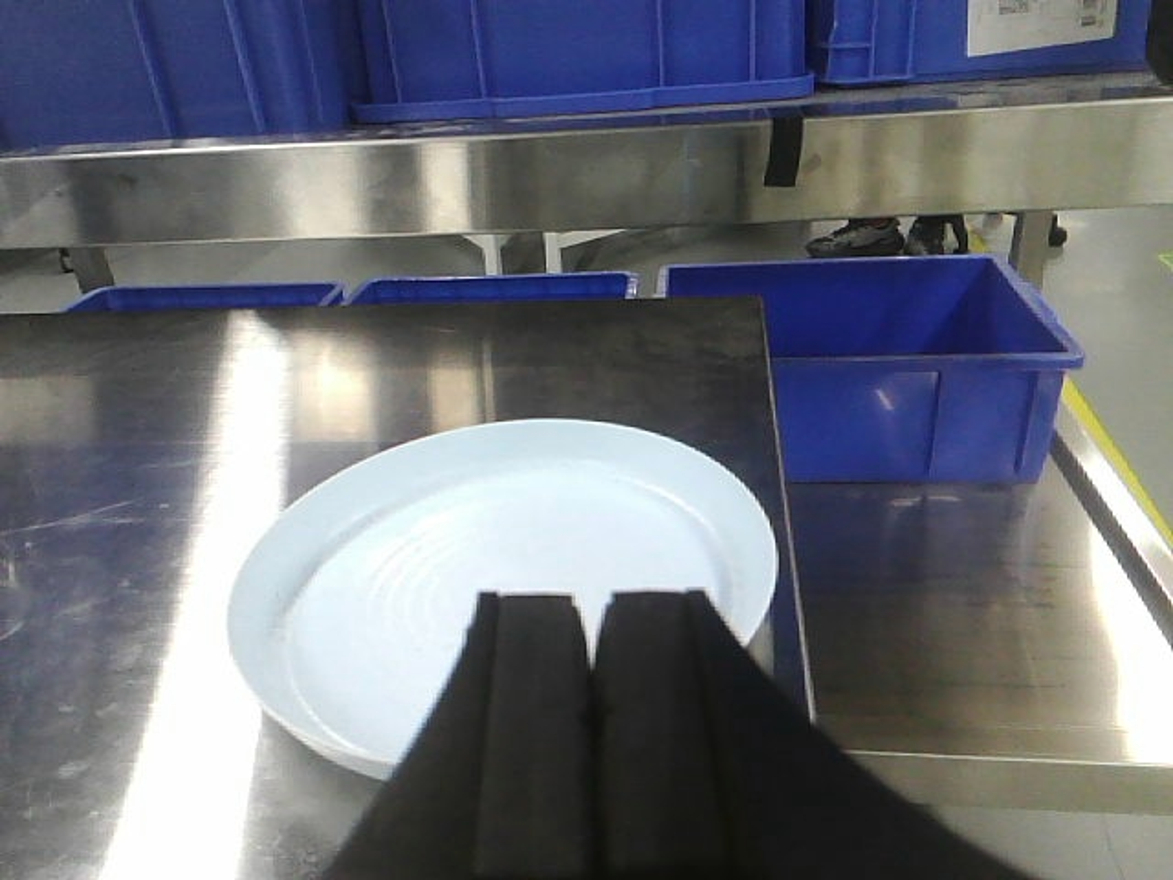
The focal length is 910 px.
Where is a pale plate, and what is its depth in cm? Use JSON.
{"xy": [363, 578], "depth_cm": 33.6}
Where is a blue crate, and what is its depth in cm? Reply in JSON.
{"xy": [919, 365], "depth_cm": 101.4}
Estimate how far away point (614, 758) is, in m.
0.084
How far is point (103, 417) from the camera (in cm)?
48.4
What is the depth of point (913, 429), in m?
1.050
